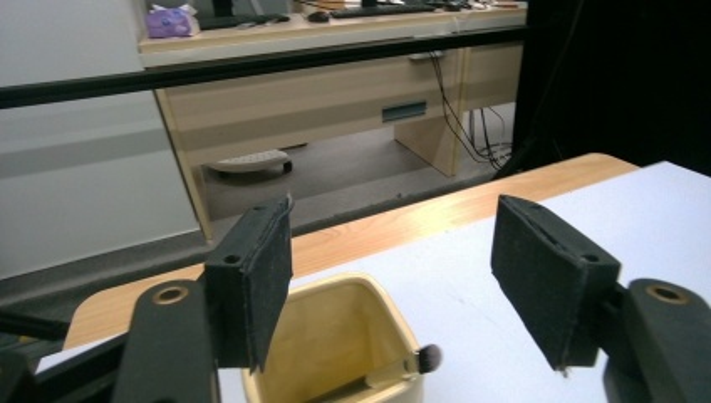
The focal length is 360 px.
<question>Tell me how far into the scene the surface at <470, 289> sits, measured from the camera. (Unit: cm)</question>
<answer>35.1 cm from the camera.</answer>
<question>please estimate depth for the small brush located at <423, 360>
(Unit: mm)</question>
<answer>Around 159 mm.</answer>
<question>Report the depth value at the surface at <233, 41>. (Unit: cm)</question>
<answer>115.8 cm.</answer>
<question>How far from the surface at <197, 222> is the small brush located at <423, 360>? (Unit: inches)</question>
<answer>Roughly 54.9 in in a straight line.</answer>
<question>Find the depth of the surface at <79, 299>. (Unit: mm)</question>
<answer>Around 1201 mm.</answer>
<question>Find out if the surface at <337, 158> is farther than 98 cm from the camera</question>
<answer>yes</answer>
